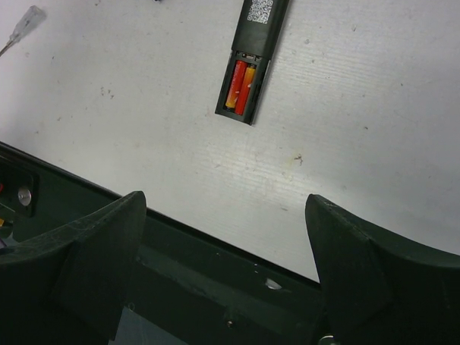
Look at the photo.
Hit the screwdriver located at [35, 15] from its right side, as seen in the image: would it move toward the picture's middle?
No
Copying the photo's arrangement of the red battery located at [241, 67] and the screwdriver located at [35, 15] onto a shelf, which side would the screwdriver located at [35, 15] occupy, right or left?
Left
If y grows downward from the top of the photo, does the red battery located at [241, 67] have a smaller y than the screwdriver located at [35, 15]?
No
